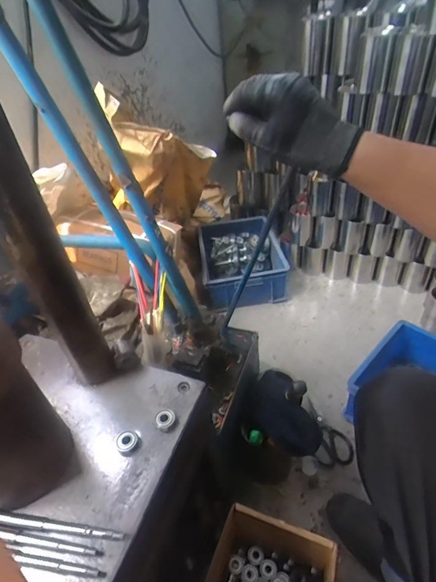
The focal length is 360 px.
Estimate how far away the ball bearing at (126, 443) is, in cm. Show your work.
Endpoints: (128, 430), (128, 456)
Physical span ≈ 3.6 cm
Apparent span = 456 - 430 = 26 px
Distance from the camera = focal length × physical span / apparent span = 360 × 3.6 / 26 = 49.8 cm
